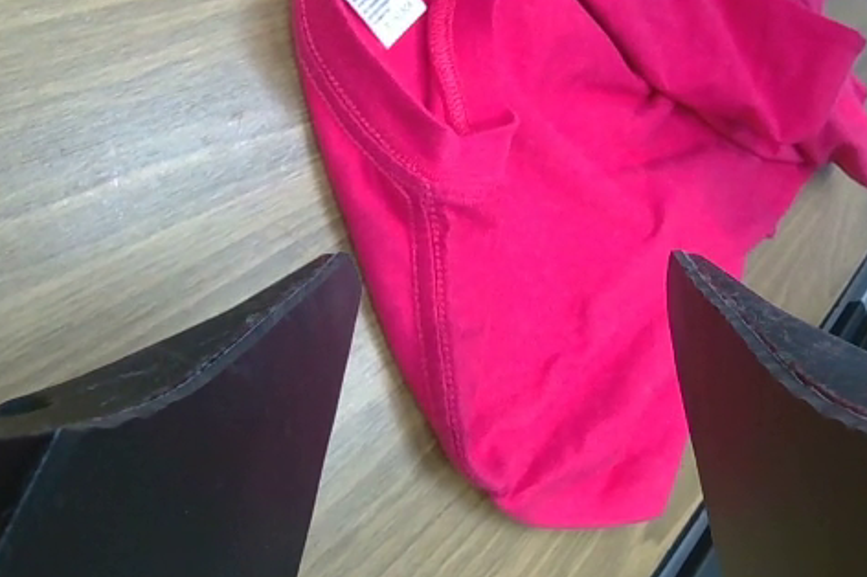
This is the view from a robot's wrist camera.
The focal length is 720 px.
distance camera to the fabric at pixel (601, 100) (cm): 33.5
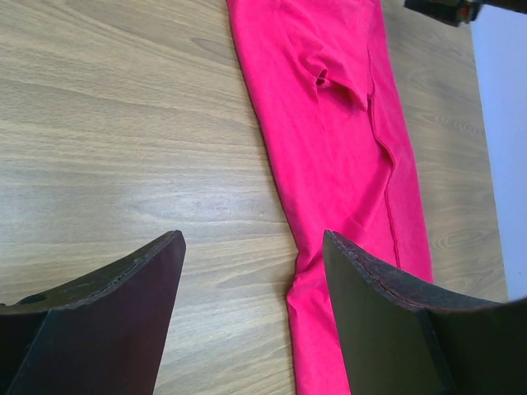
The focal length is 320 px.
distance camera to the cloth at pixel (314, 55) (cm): 34.4
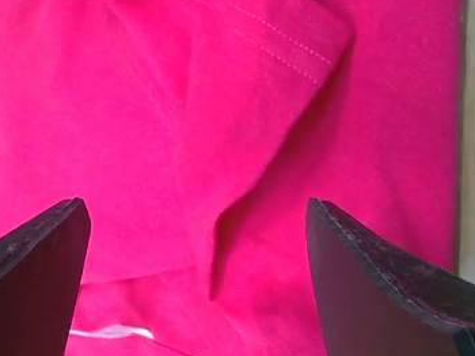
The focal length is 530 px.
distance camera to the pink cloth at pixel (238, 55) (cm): 18.3
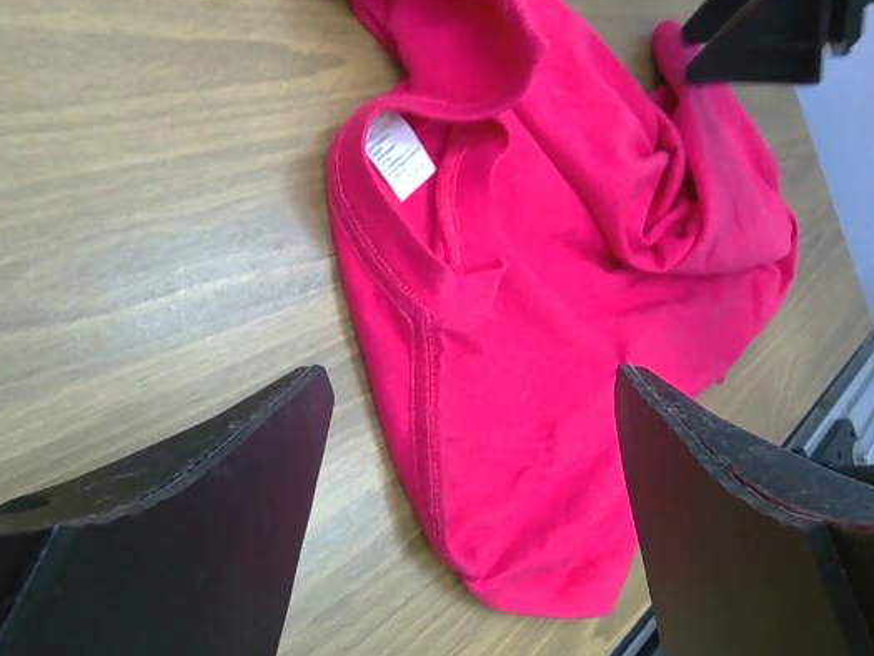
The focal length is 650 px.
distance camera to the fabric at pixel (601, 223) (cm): 35.9
